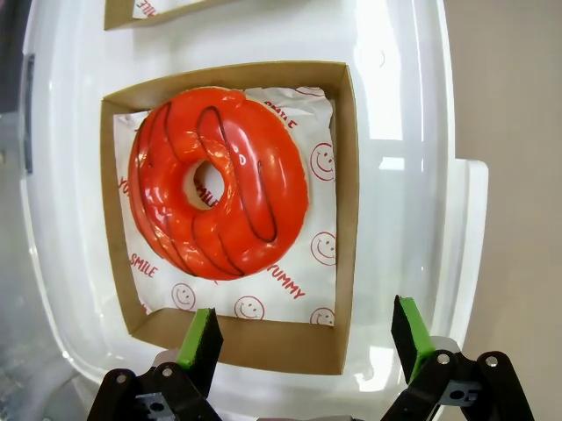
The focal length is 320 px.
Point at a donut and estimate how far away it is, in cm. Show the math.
Position in the image: (225, 241)
Edges: (193, 90), (239, 277)
Size in the image = √((239 − 193)² + (277 − 90)²) = 193 px
Physical size ≈ 8.7 cm
Distance = focal length × physical size / size in the image = 320 × 8.7 / 193 = 14.4 cm
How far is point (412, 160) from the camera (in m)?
0.141
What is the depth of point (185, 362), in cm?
9.8
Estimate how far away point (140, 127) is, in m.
0.140
